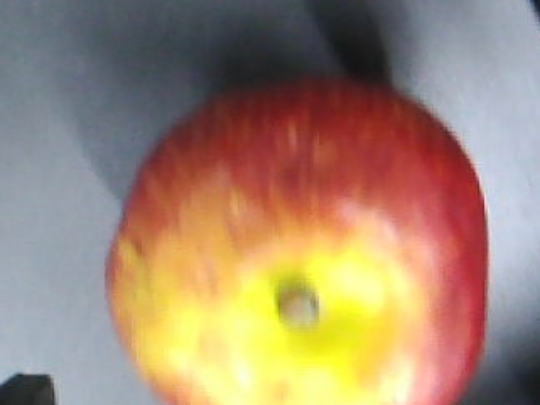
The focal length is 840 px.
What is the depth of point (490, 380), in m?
0.224
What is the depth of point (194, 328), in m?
0.136
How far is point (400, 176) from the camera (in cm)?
13.1
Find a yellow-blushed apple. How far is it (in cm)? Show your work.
Location: (297, 260)
Edge pixels: (107, 278), (486, 278)
Apparent size = 486 - 107 = 379 px
Actual size ≈ 6.5 cm
Distance from the camera = focal length × actual size / apparent size = 840 × 6.5 / 379 = 14.4 cm
